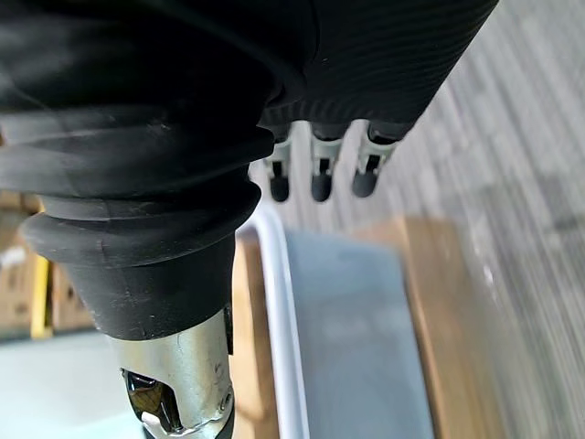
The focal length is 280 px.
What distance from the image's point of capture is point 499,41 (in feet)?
1.687

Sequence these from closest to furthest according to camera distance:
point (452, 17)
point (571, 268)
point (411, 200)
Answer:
point (452, 17) → point (571, 268) → point (411, 200)

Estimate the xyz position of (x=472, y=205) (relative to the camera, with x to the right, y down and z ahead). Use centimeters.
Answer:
(38.3, -5.4, 56.8)

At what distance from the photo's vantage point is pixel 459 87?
1.886 ft

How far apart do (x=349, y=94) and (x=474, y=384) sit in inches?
28.43

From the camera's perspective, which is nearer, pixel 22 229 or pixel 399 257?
pixel 22 229

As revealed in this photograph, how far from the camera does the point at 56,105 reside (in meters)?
0.042

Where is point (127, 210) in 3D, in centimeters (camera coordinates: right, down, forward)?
(-2.9, -0.4, 5.1)

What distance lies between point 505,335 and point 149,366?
2.205 feet

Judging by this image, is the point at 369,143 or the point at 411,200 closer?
the point at 369,143

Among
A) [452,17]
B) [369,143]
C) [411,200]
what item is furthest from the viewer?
[411,200]

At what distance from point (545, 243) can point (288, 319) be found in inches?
18.55

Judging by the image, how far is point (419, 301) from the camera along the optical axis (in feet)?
1.830

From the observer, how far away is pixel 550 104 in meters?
0.463

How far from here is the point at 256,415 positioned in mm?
372

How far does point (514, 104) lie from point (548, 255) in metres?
0.279

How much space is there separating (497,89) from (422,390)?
59.3 cm

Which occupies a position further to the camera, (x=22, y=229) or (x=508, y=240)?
(x=508, y=240)

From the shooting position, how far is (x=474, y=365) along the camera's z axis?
57.8 cm

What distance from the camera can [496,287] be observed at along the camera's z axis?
1.774 feet

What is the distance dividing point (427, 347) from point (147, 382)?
1.966 feet

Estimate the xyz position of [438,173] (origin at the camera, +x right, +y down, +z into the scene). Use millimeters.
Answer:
(341, -130, 618)

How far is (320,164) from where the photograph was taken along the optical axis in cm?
15.3
